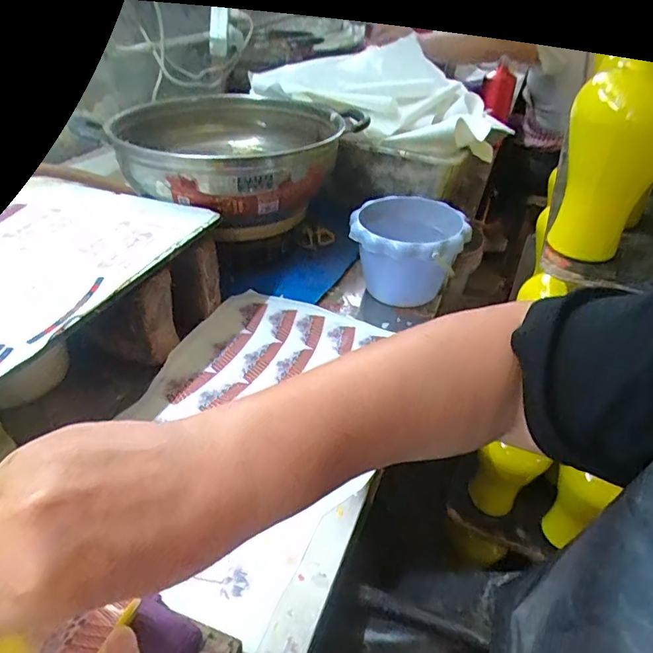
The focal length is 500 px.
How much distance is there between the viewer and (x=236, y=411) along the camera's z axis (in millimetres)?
240

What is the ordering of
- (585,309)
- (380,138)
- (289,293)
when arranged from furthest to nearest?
(380,138)
(289,293)
(585,309)

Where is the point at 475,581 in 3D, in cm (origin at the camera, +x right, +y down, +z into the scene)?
(13.0, 22.3, 43.7)

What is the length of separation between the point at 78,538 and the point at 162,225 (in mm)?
468

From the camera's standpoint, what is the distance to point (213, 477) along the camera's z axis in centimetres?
21.7

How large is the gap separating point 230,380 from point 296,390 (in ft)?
1.13

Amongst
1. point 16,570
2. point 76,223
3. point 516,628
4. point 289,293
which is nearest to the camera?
point 16,570

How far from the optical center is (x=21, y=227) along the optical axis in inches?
23.07

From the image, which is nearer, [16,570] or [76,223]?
[16,570]

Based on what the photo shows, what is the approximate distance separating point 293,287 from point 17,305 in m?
0.39

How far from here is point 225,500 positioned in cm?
21.6

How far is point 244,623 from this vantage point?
14.73 inches

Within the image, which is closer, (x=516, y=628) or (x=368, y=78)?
(x=516, y=628)

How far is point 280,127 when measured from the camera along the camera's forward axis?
94.4cm

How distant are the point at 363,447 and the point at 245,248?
1.858 ft

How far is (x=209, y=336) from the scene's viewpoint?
65.2 cm

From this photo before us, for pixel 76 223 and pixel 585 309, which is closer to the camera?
pixel 585 309

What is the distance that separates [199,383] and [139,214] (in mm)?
225

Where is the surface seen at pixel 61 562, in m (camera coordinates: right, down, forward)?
(-0.093, 0.083, 0.176)

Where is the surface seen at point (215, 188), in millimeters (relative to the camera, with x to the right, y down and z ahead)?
(-141, -175, 632)

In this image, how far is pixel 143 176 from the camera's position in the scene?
2.155 feet

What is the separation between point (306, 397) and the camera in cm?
25.2

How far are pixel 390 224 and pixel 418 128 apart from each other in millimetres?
268
